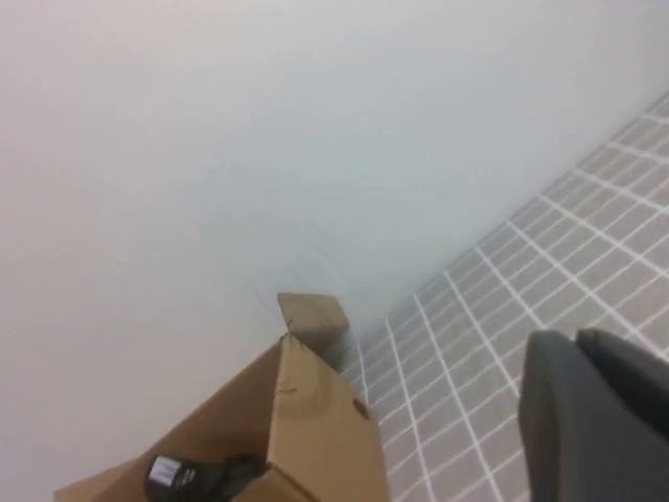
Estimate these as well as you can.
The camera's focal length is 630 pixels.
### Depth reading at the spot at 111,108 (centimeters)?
70.0

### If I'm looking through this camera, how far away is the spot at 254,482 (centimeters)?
39.7

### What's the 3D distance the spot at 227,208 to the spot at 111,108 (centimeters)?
16.8

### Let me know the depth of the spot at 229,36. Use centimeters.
68.0

